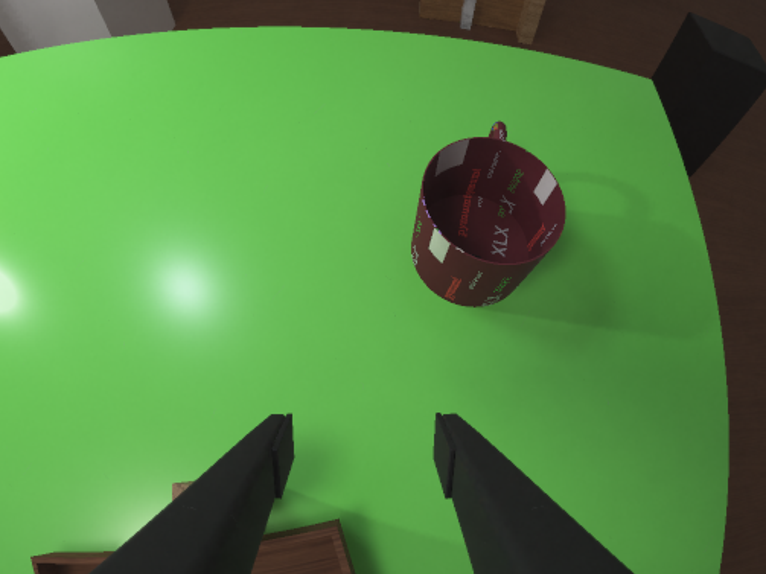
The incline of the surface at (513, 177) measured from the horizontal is 89 degrees.
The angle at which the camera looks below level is 69 degrees.
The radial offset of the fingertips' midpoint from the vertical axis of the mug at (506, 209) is 163 mm.
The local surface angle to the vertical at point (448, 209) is 90 degrees.
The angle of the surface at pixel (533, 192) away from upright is 1 degree.
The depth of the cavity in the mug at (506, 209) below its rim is 68 mm.
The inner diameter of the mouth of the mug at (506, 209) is 92 mm.
